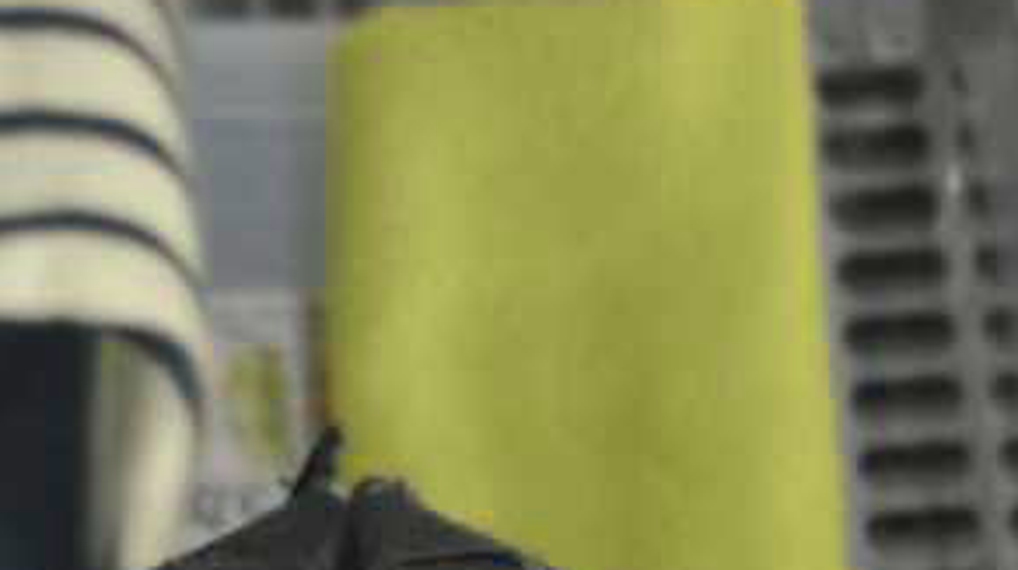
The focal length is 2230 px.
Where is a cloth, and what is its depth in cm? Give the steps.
Position in the image: (578, 316)
Edge pixels: (321, 390), (834, 348)
Apparent span = √((834 − 321)² + (390 − 348)²) = 515 px
Real span ≈ 8.2 cm
Depth = focal length × real span ÷ apparent span = 2230 × 8.2 ÷ 515 = 35.5 cm
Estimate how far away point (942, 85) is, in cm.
47.3
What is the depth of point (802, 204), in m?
0.357
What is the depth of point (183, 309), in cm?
33.4
